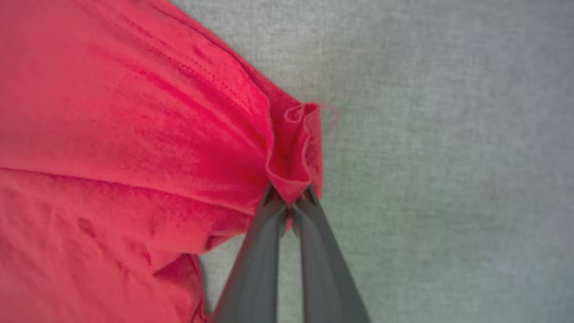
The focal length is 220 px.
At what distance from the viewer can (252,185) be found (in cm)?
12.1

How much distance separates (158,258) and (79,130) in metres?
0.09

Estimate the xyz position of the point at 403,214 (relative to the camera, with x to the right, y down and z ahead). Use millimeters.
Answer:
(66, 31, 123)

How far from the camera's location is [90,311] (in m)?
0.13

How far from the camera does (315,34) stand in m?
0.11

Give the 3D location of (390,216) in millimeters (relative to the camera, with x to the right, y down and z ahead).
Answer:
(59, 32, 123)

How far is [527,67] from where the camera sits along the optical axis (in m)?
0.11

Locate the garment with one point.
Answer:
(134, 134)

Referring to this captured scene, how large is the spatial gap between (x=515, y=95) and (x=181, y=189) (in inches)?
7.42

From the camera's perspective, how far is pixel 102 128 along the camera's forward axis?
0.12m

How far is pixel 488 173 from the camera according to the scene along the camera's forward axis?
0.389ft

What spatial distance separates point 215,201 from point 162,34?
3.76 inches

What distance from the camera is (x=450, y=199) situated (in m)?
0.12

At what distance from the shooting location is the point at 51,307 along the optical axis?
13.7cm

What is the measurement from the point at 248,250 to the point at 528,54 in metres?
0.17
